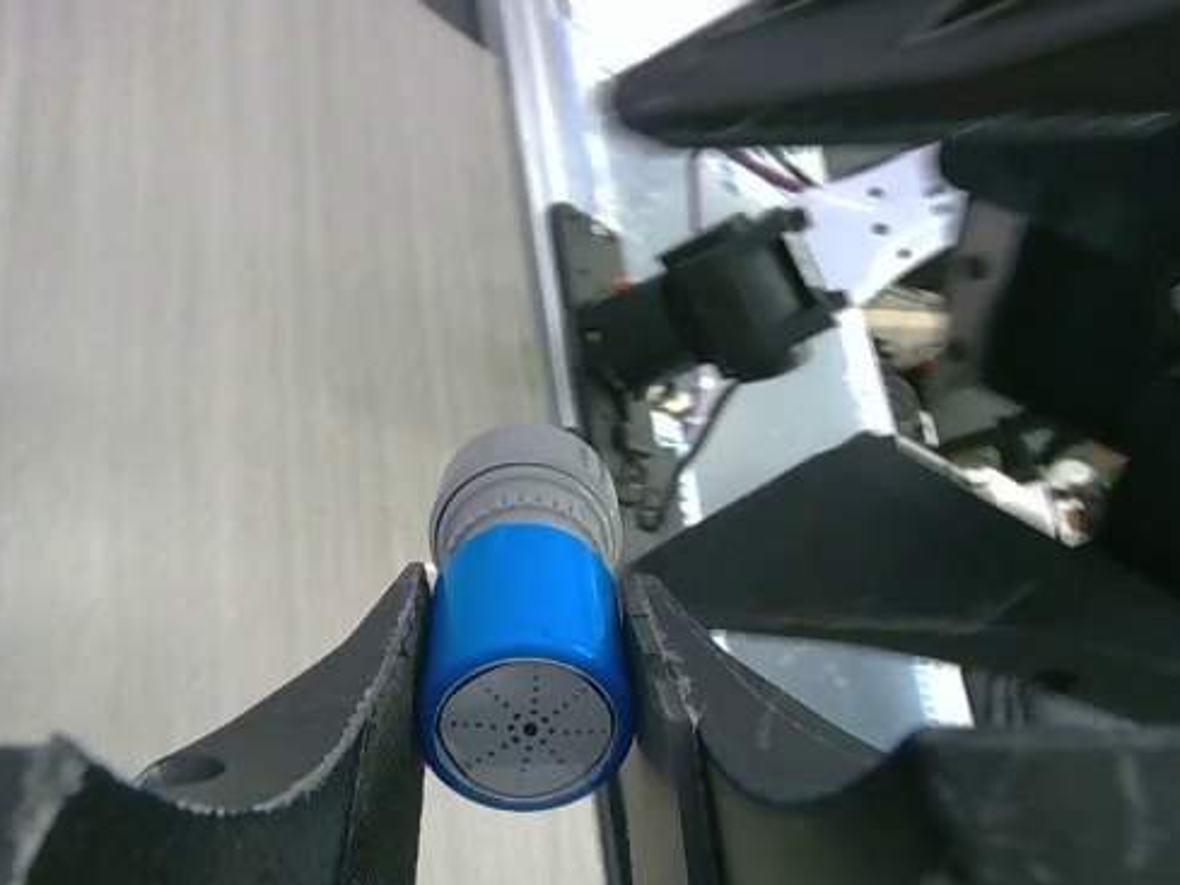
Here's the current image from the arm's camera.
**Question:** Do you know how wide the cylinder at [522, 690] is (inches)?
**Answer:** About 1.0 in.

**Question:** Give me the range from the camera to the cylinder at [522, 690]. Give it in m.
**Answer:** Looks like 0.113 m.

